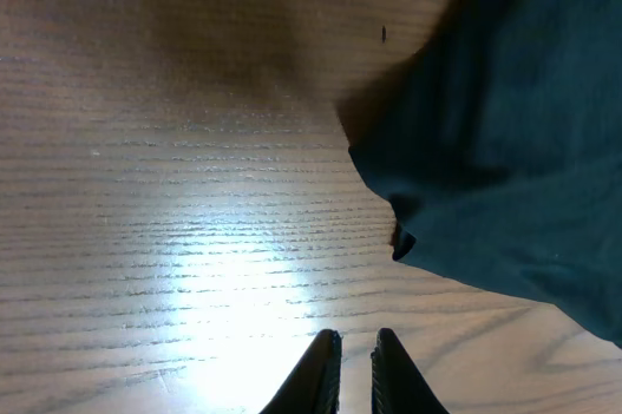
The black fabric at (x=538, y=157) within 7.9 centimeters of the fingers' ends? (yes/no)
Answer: no
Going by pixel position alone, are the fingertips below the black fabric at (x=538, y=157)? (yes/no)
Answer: yes
